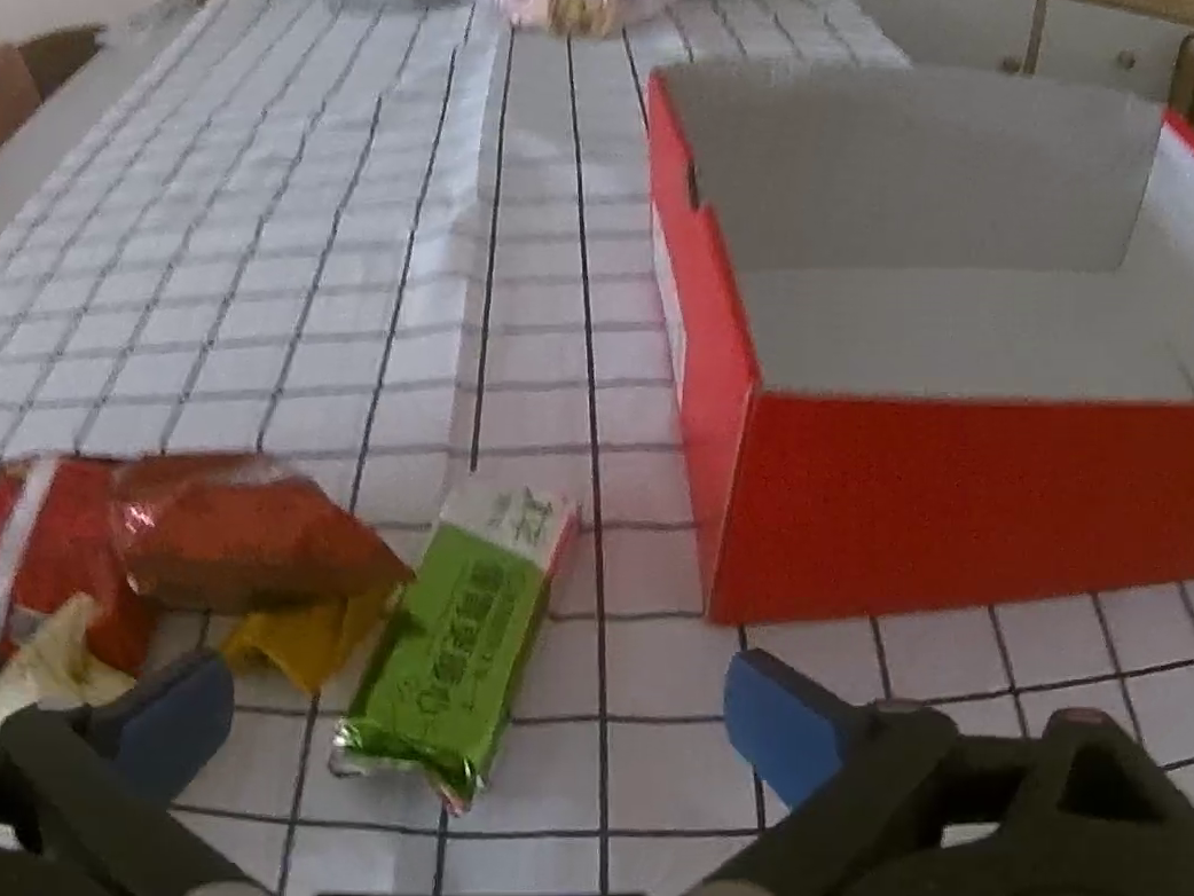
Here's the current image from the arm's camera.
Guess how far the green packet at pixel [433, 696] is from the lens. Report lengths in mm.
Approximately 244 mm.
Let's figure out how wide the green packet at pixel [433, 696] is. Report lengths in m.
Approximately 0.04 m.
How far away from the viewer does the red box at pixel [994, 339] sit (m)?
Approximately 0.35 m.
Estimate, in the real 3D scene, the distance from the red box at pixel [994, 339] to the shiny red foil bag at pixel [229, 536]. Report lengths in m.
Approximately 0.34 m.
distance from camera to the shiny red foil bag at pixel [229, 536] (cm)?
Approximately 23 cm.
